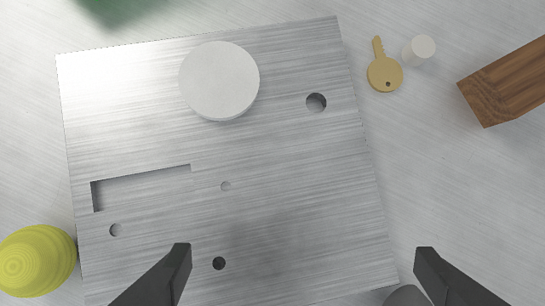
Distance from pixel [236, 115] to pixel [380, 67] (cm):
12.3 cm
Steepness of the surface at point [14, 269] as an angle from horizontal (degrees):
6 degrees
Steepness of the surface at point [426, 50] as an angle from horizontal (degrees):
0 degrees
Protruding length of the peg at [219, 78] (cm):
0.7 cm
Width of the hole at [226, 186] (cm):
0.7 cm
